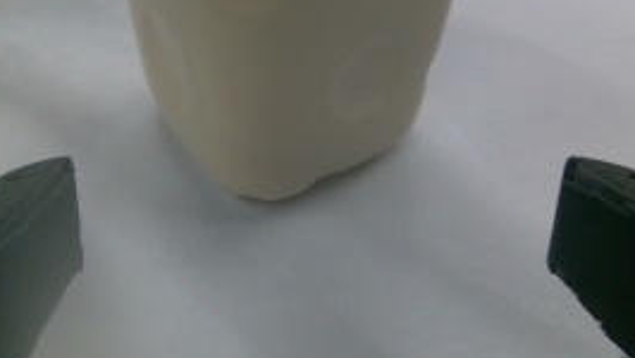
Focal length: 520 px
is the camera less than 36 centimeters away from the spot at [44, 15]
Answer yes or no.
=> yes
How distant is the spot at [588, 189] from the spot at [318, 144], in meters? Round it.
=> Looks like 0.08 meters.
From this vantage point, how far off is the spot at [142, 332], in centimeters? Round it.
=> It's about 14 centimeters away.
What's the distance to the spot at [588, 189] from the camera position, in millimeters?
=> It's 87 millimeters away.
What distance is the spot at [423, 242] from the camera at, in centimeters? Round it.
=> I'd say 17 centimeters.
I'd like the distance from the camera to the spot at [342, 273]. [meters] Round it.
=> Estimated at 0.15 meters.
